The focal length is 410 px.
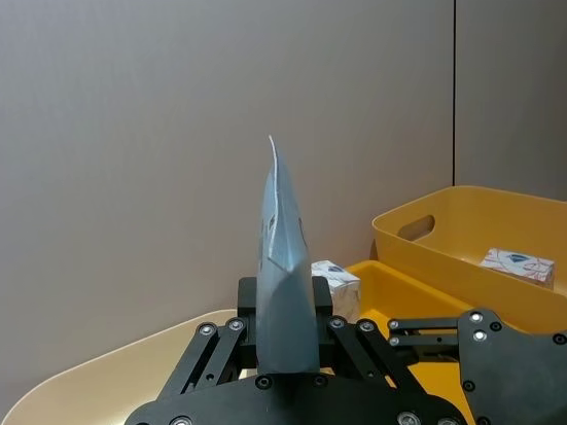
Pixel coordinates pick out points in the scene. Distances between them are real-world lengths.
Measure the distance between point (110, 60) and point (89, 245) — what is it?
6.51 inches

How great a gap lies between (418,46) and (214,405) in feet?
1.679

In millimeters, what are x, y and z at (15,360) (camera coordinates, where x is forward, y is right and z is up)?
(355, -243, -135)

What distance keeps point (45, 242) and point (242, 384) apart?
28.8 cm

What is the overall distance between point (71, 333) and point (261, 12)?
0.362 m

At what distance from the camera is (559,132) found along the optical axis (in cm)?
74.0

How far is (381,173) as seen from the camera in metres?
0.536

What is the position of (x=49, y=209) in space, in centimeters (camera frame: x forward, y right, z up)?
(34.1, -20.2, 0.3)

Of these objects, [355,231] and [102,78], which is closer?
[102,78]

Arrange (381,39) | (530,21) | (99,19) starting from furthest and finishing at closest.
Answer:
(530,21)
(381,39)
(99,19)

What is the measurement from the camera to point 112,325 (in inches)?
15.58

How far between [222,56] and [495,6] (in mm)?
421

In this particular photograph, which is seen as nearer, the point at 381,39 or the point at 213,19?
the point at 213,19

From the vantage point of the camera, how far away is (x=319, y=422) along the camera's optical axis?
0.404 feet

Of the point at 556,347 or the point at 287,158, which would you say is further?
the point at 287,158

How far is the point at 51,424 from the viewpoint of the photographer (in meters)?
0.367

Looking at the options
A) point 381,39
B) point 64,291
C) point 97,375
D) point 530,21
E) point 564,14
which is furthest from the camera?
point 564,14

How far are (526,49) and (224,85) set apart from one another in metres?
0.508

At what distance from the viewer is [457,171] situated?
0.617 m

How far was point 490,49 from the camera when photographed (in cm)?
58.9

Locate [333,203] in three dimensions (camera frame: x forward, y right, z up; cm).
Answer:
(50.6, 6.2, 1.1)

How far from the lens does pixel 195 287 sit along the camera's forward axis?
434 mm

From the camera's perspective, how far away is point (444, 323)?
209mm
